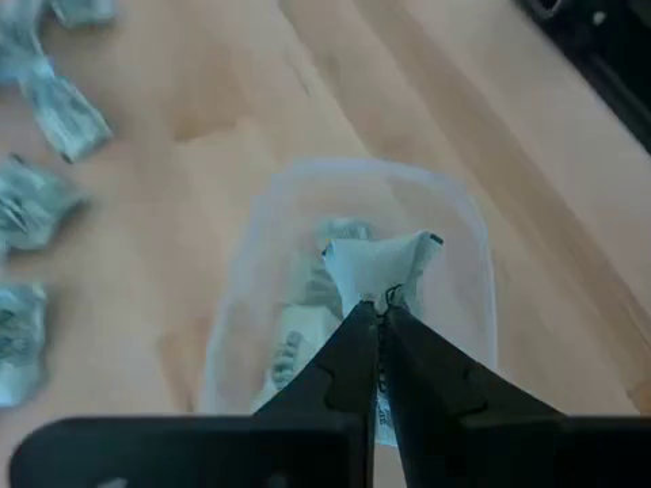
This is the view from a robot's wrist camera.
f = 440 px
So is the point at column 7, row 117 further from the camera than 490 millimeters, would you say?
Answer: no
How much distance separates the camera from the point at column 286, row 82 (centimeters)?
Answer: Close to 24.9 centimeters.
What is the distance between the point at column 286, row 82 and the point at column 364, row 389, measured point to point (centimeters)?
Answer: I'd say 21.7 centimeters.
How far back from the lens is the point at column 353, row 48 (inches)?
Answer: It's 10.2 inches away.
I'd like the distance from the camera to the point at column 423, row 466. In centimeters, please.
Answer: The depth is 7.1 centimeters.
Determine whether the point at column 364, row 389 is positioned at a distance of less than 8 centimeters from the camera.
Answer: yes
